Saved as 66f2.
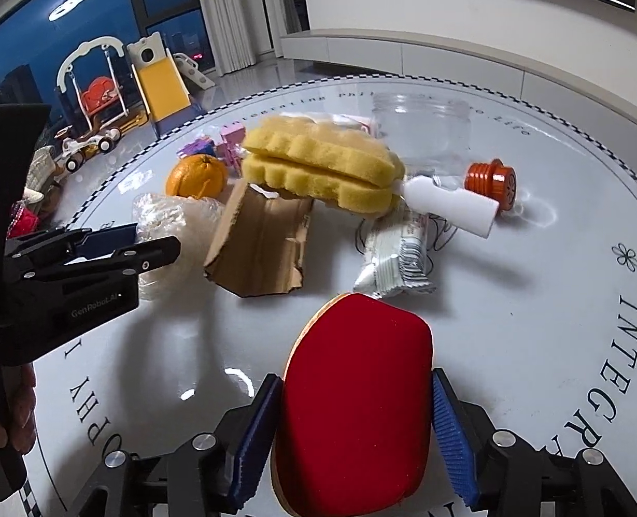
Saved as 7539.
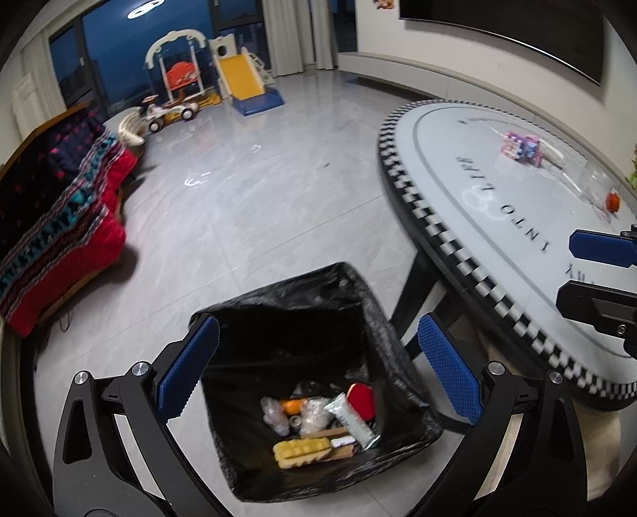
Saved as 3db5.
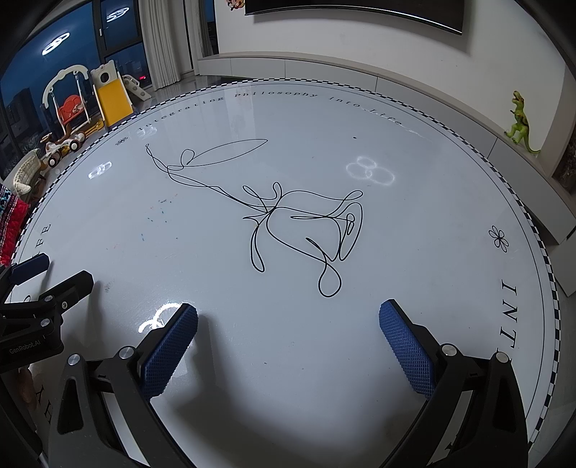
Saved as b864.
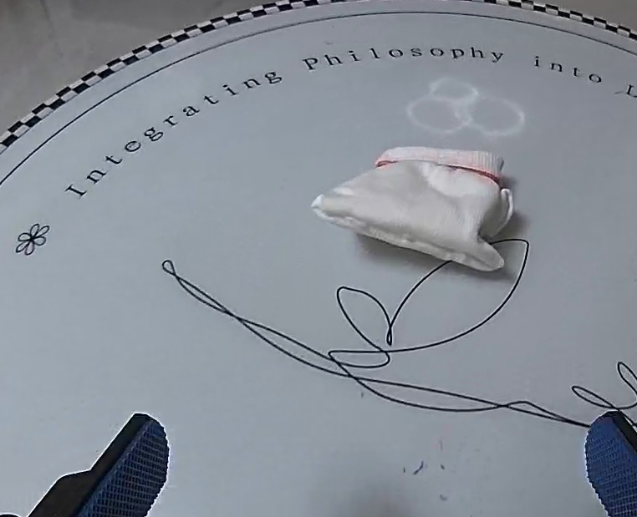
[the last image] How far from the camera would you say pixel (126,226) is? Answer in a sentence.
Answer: The camera sees pixel (126,226) at a depth of 265 millimeters.
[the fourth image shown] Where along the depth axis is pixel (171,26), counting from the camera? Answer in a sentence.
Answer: The camera sees pixel (171,26) at a depth of 1424 millimeters.
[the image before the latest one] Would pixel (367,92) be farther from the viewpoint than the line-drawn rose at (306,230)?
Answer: yes
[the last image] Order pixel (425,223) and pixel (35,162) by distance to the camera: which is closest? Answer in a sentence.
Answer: Comparing pixel (425,223) and pixel (35,162), the smaller distance from the camera belongs to pixel (425,223).
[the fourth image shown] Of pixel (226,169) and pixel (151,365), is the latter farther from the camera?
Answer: no
